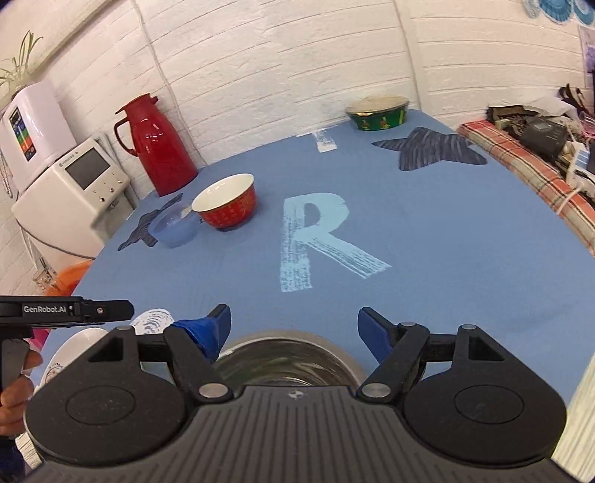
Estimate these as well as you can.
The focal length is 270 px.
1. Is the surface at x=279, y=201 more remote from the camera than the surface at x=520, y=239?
Yes
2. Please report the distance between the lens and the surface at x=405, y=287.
24.7 centimetres
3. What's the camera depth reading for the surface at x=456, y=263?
24.4 centimetres
